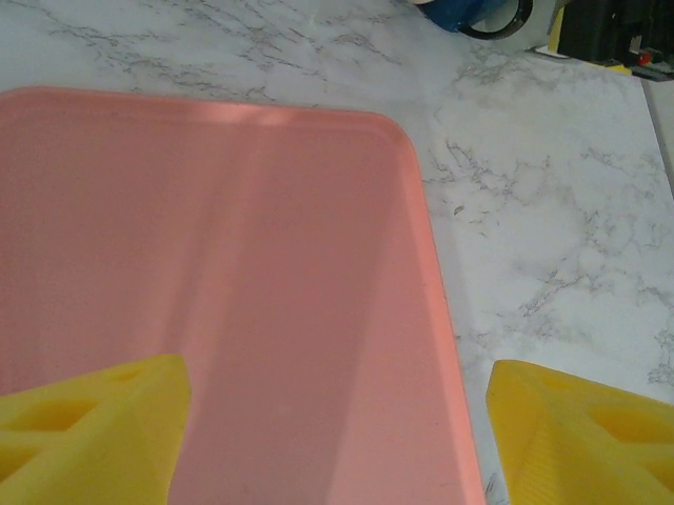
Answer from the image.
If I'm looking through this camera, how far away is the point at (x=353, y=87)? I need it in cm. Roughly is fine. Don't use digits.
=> thirty-two centimetres
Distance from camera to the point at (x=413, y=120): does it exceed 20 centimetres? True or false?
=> true
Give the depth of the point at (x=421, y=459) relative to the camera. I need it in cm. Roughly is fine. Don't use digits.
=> twenty-nine centimetres
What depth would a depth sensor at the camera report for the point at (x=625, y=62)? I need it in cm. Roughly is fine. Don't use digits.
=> thirty centimetres
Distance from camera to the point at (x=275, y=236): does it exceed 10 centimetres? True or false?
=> true
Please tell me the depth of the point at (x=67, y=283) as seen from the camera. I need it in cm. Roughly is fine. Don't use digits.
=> twenty centimetres
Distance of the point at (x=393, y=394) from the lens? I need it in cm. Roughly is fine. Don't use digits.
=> twenty-eight centimetres
